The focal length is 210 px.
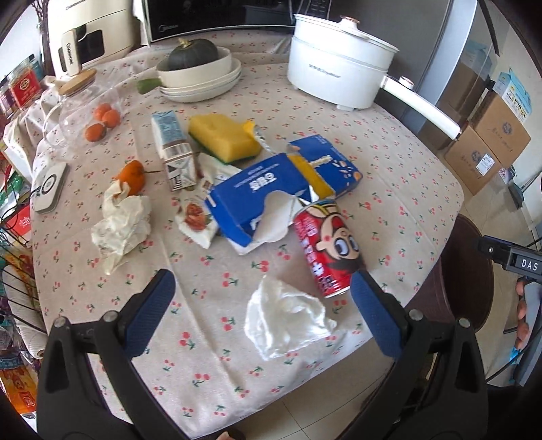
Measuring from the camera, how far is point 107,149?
0.27 meters

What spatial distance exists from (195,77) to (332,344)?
0.42m

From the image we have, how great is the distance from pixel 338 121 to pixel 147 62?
17.19 inches

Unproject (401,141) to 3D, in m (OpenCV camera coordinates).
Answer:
(0.295, -0.151, 0.350)

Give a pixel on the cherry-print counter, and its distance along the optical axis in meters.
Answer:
(390,190), 0.265 meters

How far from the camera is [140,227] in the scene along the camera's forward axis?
186mm

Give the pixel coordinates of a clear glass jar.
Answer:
[73, 112]

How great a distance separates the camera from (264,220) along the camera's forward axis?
0.671ft

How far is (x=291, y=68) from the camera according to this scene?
1.228 ft

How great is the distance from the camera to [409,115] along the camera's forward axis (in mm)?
457

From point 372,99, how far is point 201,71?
0.36m

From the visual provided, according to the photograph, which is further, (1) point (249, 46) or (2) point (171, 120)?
(1) point (249, 46)

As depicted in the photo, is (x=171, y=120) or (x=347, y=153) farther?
(x=347, y=153)

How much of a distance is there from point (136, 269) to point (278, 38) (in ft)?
2.01

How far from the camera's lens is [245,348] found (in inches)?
6.36

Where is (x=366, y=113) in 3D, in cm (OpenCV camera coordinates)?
(23.5, -22.5, 39.0)

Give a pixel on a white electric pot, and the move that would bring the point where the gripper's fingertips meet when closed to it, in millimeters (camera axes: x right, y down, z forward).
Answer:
[334,73], offset (135, -297, 179)

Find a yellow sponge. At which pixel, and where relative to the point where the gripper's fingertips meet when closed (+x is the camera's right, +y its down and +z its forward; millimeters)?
[222,137], offset (-47, -125, 104)

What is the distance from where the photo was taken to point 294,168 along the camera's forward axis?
22.2 cm

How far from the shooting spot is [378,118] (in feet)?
1.27

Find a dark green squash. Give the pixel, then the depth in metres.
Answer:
(193, 53), 0.281 metres

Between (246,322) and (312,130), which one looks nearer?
(246,322)
